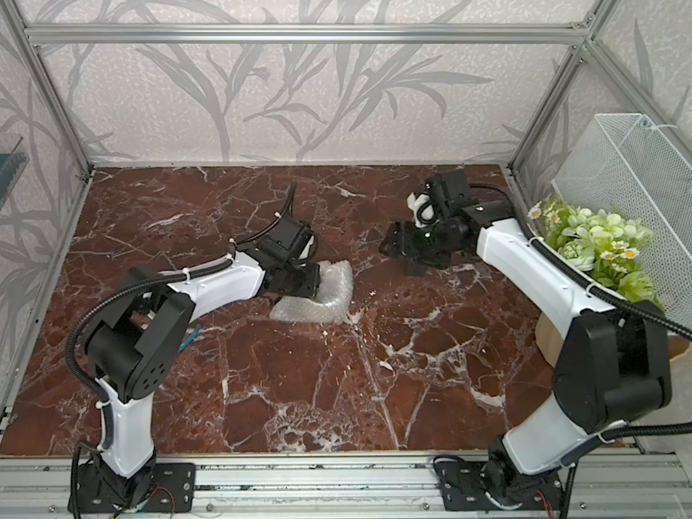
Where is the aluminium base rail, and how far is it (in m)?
(23, 487), 0.765 m
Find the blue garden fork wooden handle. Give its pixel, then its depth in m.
(195, 329), 0.923 m
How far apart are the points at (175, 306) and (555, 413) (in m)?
0.47
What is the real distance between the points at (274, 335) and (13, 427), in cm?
50.1
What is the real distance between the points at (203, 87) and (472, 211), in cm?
70.3
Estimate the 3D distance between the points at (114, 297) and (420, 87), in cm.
88.6
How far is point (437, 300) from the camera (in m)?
0.98
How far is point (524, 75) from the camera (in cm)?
107.1
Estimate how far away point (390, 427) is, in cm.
81.5
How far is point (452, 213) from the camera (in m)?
0.68
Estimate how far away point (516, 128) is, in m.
1.19
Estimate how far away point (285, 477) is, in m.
0.77
